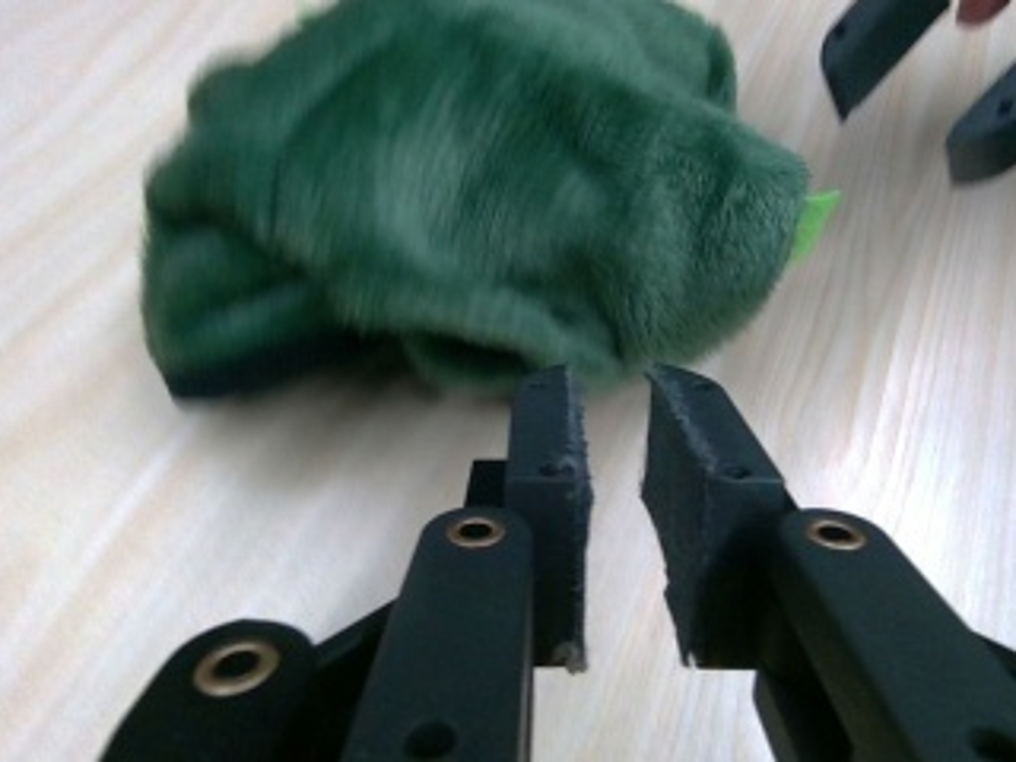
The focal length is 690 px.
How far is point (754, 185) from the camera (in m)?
0.15
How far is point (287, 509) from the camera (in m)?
0.17
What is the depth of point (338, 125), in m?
0.15
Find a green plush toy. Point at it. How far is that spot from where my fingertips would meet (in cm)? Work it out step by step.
Where the fingertips would meet: pixel (611, 427), depth ≈ 11.4 cm
Green plush toy: pixel (471, 192), depth ≈ 15.2 cm
Forward = object depth − fingertip depth = 15.2 − 11.4 = 3.8 cm
Right of the fingertips ≈ -2.7 cm
Down from the fingertips ≈ -4.9 cm
Distance = √(forward² + right² + down²) = √(3.8² + (-2.7)² + (-4.9)²) = 6.8 cm
